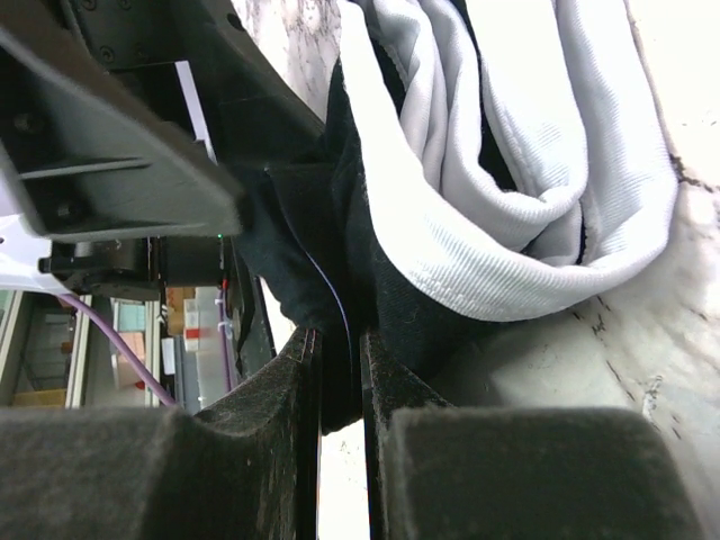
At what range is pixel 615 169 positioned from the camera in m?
0.076

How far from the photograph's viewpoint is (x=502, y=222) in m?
0.072

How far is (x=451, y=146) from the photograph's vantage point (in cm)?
7.7

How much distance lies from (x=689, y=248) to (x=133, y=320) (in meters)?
2.852

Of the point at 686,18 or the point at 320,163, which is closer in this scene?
the point at 686,18

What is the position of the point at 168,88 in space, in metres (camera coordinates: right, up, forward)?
(-0.085, 0.080, 0.190)

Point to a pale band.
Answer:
(529, 191)

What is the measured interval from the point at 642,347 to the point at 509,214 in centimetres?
3.2

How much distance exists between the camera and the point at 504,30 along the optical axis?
0.084 m

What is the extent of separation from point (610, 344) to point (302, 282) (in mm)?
83

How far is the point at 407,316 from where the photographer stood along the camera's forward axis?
0.097m

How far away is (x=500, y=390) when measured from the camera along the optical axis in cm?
10.4

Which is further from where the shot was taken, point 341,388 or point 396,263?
point 341,388

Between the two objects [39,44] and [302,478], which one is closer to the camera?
[302,478]

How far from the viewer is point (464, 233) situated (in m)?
0.063

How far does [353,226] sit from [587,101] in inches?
2.86

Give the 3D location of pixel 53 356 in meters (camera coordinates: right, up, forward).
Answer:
(-1.828, -0.488, 2.569)

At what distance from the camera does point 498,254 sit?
0.063 meters
